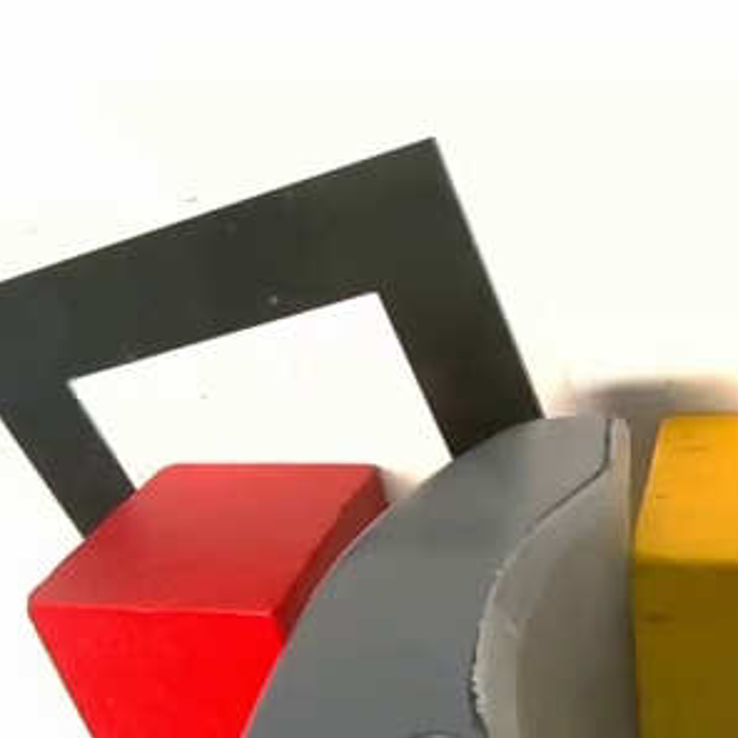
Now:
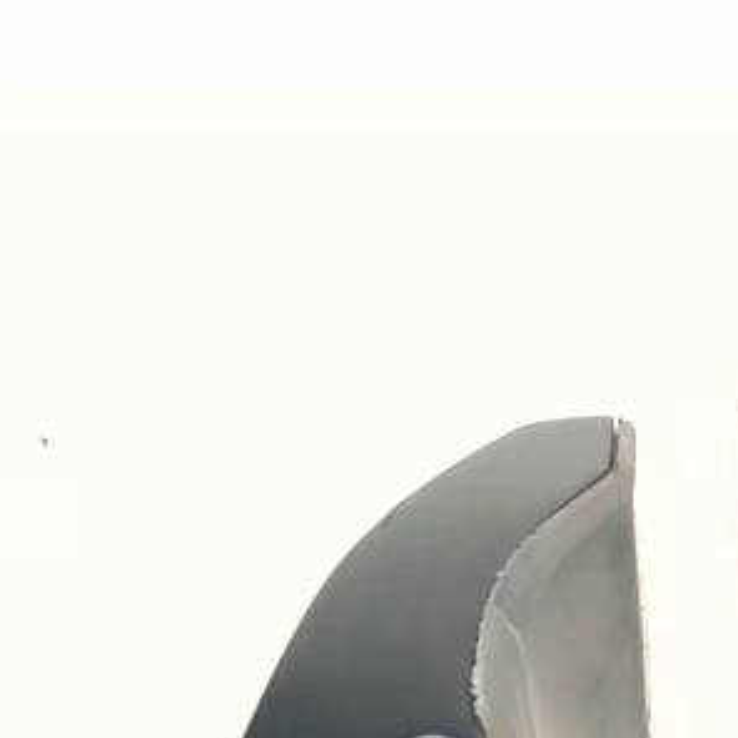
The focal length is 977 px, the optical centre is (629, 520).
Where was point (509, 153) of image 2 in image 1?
out of view
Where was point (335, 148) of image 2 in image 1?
out of view
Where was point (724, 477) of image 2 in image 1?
out of view
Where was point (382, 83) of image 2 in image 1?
out of view
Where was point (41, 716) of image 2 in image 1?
out of view
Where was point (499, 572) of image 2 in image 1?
moved
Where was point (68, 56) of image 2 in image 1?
out of view
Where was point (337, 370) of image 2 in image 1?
out of view
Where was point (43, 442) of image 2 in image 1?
out of view
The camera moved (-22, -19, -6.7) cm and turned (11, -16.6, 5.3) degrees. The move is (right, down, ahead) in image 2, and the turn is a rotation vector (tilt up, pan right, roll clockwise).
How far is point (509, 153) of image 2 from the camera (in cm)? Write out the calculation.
Same point in image 1: out of view, so can't triangulate
Depth ≈ 19.9 cm
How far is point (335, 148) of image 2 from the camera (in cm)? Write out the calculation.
Same point in image 1: out of view, so can't triangulate
Depth ≈ 21.3 cm
